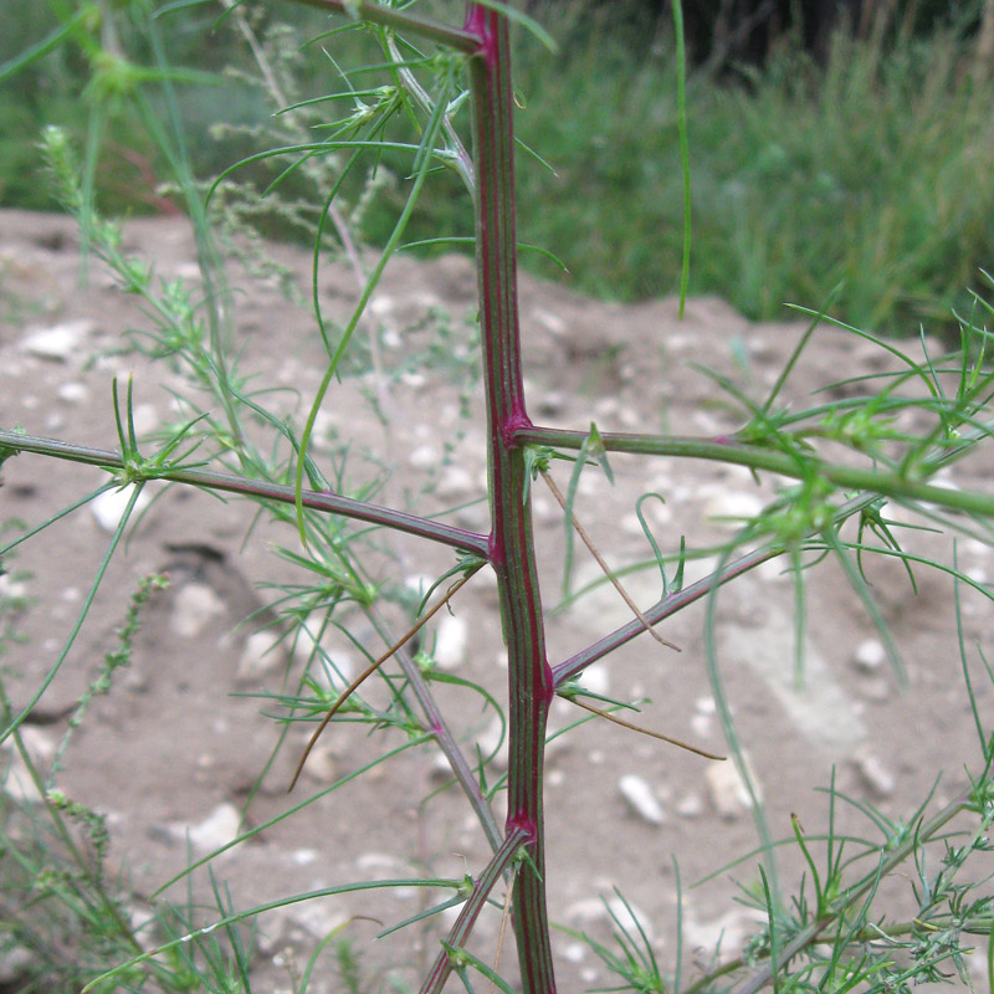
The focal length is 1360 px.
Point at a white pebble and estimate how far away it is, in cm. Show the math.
Position in the image: (56, 341)
Opposite edges: (21, 351), (92, 328)
Size in pixels = sqrt((92 - 21)^2 + (351 - 328)^2) = 75 px
Actual size ≈ 4.0 cm
Depth = focal length * actual size / size in pixels = 1360 * 4.0 / 75 = 72.5 cm
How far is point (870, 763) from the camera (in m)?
0.563
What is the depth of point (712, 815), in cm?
54.7
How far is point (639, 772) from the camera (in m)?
0.562
